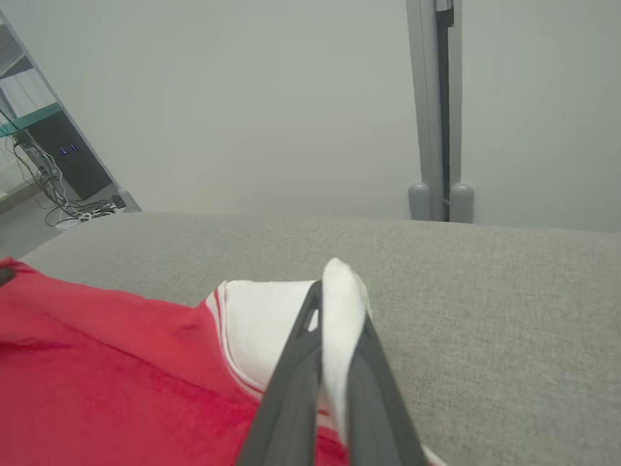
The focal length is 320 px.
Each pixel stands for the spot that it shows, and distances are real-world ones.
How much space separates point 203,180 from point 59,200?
143.3 cm

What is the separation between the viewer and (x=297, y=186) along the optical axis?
0.734m

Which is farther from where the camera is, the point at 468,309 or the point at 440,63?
the point at 440,63

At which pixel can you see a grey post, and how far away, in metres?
[436, 103], 0.502 metres

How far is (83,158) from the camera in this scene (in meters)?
1.841

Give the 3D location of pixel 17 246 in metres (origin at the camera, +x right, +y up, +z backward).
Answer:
(-1.520, -0.073, -1.679)

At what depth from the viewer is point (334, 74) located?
548 mm

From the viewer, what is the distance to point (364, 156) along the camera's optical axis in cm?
60.6

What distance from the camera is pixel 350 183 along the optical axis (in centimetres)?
65.8

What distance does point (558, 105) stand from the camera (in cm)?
41.3

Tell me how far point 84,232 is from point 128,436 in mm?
458

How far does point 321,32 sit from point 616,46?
0.388 m

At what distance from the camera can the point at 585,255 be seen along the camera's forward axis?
0.202 metres

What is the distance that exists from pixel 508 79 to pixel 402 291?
390mm

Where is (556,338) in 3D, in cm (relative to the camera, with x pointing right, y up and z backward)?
(12.9, -5.5, -15.4)

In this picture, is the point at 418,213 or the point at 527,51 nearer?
the point at 527,51

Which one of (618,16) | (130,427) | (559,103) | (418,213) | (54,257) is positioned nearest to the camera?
(130,427)

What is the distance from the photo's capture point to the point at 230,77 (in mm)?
650
